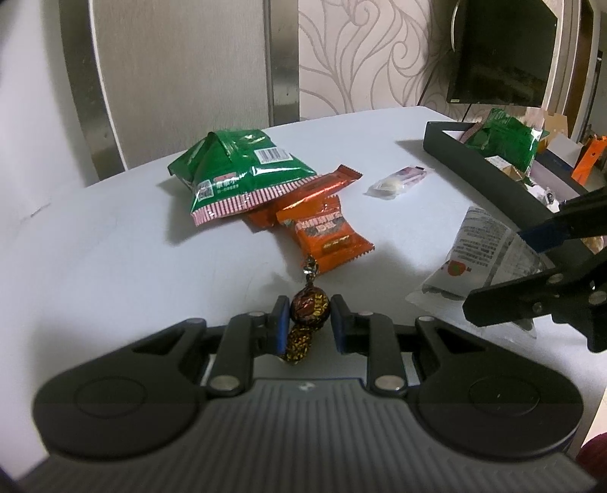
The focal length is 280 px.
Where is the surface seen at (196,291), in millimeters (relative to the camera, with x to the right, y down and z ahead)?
(-79, 40, 187)

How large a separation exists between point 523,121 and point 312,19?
4.311ft

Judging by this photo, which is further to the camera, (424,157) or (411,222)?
(424,157)

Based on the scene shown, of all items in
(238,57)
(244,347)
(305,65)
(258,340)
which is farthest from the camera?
(305,65)

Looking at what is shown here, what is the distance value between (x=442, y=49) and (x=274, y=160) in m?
0.72

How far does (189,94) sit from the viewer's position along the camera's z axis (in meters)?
0.38

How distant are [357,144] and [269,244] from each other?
0.22 meters

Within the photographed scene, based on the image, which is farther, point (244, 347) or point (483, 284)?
point (483, 284)

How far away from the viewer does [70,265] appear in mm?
199

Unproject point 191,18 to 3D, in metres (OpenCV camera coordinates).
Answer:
(-0.174, -0.325, 0.301)

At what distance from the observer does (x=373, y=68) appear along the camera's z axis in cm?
56.2

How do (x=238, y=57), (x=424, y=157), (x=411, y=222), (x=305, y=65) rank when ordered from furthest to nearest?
(x=305, y=65) → (x=238, y=57) → (x=424, y=157) → (x=411, y=222)

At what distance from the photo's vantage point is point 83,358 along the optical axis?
13.6 cm

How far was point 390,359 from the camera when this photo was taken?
7.2cm

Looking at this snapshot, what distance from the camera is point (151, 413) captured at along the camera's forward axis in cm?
4.3

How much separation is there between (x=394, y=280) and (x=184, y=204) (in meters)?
0.21

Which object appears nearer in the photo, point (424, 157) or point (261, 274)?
point (261, 274)

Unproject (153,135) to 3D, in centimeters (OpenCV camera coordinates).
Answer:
(-25.3, -16.3, 39.2)

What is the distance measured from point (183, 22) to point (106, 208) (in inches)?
11.53

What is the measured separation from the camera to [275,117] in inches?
18.74

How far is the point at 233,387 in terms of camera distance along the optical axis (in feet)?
0.19

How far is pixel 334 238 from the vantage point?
0.20m

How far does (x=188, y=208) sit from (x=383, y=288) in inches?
7.68
